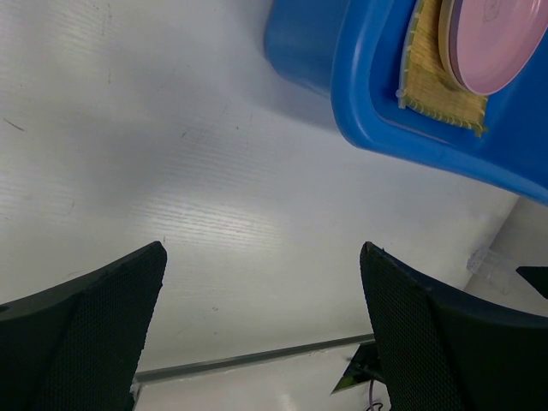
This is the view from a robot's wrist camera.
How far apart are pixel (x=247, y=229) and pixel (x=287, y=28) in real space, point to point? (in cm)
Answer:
19.9 cm
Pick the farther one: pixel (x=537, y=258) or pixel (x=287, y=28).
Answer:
pixel (x=537, y=258)
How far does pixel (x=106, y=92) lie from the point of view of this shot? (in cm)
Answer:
23.9 cm
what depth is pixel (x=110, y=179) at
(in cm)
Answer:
26.6 cm
